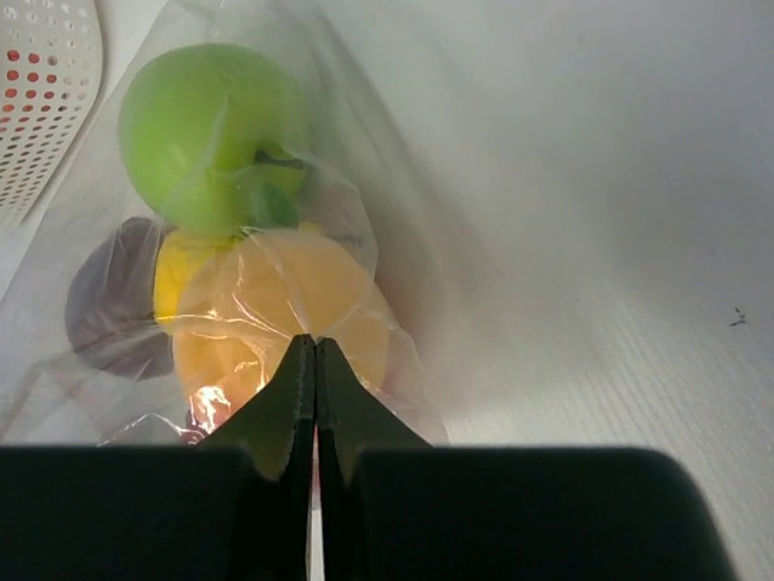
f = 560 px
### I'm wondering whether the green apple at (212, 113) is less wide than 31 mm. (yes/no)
No

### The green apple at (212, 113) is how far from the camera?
I'd say 20.2 cm.

